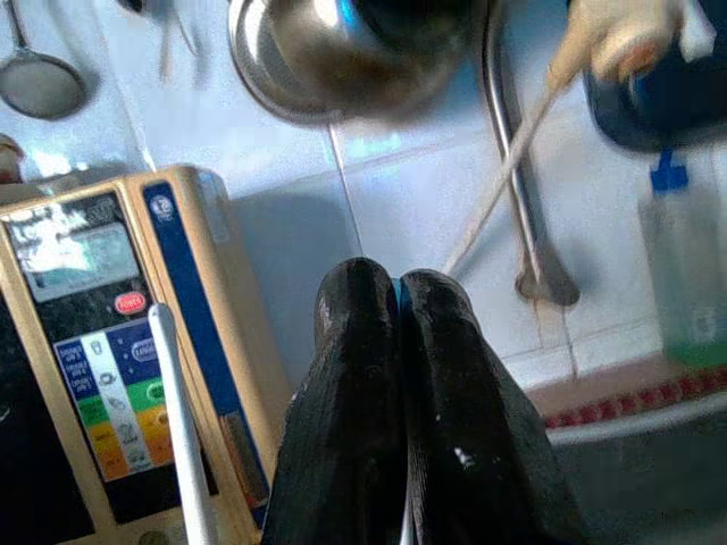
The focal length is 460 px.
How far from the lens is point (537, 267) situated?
0.416 m

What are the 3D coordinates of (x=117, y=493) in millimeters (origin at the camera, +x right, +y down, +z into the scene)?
(-165, 143, 301)

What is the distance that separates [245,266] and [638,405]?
1.193 feet

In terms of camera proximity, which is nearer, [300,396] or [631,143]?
[300,396]

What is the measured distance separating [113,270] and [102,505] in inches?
6.13

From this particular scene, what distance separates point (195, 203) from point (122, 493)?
19.7cm

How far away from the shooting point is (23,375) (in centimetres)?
29.1

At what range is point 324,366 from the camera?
6.7 cm

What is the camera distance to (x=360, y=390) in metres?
0.060

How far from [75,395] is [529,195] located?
16.61 inches

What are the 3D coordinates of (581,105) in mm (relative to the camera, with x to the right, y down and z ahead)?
(215, -173, 459)

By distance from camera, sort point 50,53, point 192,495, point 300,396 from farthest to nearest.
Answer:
point 50,53 → point 192,495 → point 300,396

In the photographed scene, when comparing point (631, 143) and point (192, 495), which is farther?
point (631, 143)

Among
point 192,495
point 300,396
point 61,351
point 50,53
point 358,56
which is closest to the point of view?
point 300,396

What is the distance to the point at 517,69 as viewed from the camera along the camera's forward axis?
0.449 metres

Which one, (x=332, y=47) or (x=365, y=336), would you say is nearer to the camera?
(x=365, y=336)

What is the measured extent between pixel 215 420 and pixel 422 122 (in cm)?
33.0

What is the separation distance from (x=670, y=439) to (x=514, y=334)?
0.159m

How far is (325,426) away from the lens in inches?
2.26

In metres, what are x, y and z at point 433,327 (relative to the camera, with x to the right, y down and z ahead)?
(0.011, 0.008, 0.075)

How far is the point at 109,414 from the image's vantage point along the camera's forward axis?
296mm

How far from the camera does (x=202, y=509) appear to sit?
12.2 centimetres

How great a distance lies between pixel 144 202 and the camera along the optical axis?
11.39 inches
